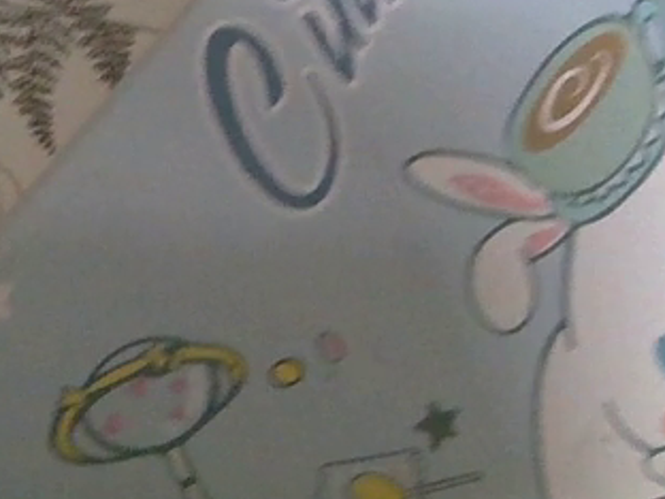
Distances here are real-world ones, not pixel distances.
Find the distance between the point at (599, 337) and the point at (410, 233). roughly 3.3 cm
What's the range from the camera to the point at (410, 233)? roughly 10.6 cm
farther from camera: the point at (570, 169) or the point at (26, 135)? the point at (26, 135)
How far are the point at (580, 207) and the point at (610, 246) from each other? roughly 0.7 cm
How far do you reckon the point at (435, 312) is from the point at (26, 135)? roughly 9.4 cm
